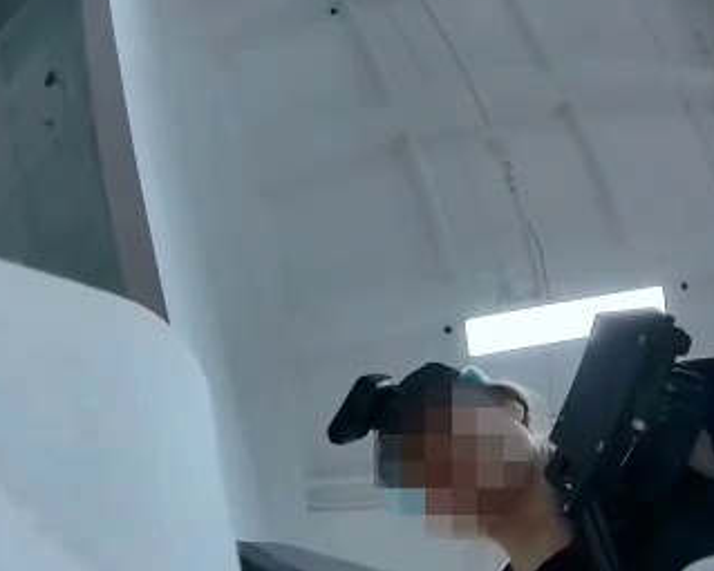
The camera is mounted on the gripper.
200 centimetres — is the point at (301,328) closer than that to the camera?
no

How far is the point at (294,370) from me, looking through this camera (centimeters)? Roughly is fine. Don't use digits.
two hundred forty-seven centimetres

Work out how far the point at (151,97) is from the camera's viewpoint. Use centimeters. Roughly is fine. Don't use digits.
one hundred fifty-eight centimetres

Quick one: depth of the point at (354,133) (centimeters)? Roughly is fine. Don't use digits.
two hundred sixty-seven centimetres

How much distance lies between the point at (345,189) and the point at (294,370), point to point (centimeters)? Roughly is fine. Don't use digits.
one hundred forty-one centimetres

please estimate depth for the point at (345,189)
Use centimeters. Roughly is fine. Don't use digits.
two hundred sixty-three centimetres

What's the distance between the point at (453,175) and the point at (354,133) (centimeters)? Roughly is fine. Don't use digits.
seventy-eight centimetres

